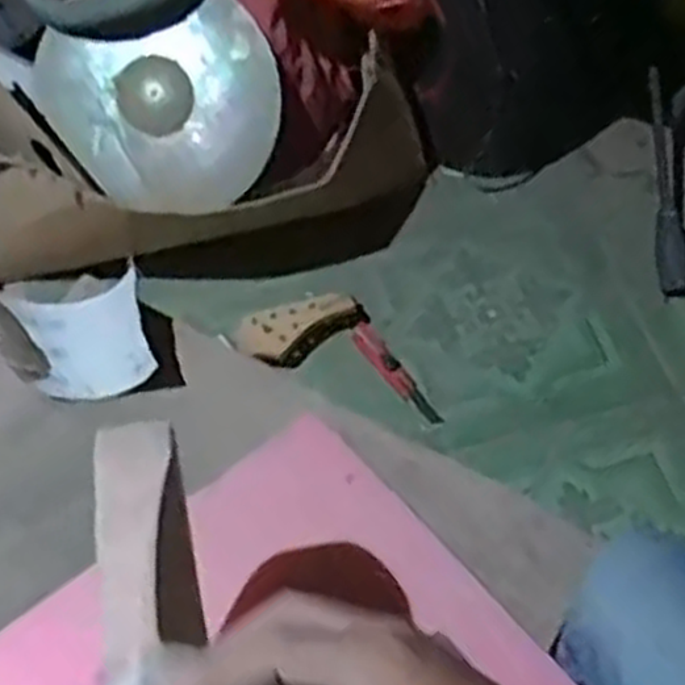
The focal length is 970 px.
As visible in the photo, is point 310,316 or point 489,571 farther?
point 310,316

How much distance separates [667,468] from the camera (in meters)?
1.201

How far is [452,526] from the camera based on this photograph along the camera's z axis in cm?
74.6

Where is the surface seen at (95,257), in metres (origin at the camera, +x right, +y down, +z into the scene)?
(-0.298, -0.097, 1.264)

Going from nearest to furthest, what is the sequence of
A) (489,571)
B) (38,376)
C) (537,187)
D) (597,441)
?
1. (489,571)
2. (38,376)
3. (597,441)
4. (537,187)

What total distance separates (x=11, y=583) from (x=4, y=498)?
0.213 ft

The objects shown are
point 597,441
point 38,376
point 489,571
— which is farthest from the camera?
point 597,441

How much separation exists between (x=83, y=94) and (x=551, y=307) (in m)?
0.645

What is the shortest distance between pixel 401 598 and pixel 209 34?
78.8cm

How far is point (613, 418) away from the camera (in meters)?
1.245

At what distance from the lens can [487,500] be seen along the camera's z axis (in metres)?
0.755

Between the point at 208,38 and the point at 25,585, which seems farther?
the point at 208,38

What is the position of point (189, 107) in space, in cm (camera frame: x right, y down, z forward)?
(-17.5, -27.0, 124.3)

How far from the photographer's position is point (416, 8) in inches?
52.68

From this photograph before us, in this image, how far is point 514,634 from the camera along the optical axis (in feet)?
2.279

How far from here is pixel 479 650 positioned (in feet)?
2.260

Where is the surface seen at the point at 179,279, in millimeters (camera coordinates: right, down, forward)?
(-208, -75, 1333)

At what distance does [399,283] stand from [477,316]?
118mm

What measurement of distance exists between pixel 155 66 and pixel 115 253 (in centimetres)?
22.4

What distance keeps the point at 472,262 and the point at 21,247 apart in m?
0.592

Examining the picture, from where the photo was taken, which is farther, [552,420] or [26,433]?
[552,420]

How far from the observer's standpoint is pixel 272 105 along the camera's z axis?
1241 millimetres

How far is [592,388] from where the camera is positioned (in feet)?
4.165
